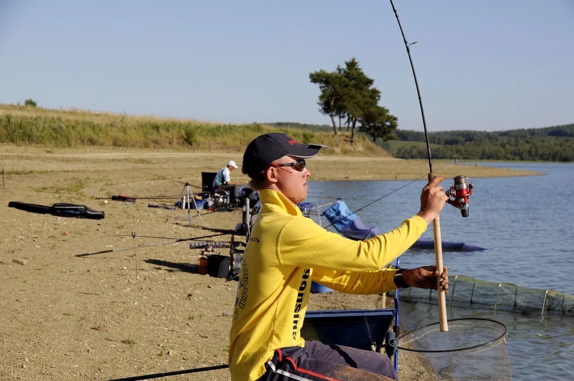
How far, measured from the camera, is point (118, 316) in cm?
632

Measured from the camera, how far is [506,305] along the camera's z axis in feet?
30.1

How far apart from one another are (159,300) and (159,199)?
11.4m

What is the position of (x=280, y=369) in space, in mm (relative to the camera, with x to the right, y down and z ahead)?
(-29, 752, 2676)

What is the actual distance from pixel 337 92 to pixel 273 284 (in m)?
55.6

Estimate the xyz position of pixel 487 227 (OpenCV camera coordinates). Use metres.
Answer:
(6.11, 1.14, 19.42)

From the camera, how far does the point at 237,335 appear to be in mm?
2791

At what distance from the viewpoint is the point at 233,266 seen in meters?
8.96

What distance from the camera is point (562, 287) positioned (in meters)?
11.4

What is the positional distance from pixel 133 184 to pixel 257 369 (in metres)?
19.2

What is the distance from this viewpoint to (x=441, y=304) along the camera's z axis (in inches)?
123

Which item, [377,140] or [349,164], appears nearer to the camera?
[349,164]

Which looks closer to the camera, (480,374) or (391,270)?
(391,270)

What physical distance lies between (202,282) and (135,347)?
3.05 metres

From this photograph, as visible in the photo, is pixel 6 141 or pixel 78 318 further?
pixel 6 141

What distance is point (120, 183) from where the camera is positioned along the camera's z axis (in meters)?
20.8

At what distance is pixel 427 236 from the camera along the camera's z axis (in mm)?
17312

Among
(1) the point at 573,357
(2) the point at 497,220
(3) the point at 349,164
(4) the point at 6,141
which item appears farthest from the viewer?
(3) the point at 349,164

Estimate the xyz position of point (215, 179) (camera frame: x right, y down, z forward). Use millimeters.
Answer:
(-1924, -284, 17156)

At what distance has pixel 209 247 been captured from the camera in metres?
10.2

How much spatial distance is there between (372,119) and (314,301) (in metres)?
51.5

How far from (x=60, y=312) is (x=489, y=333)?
406 cm

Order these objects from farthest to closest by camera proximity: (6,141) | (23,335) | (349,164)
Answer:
(349,164), (6,141), (23,335)
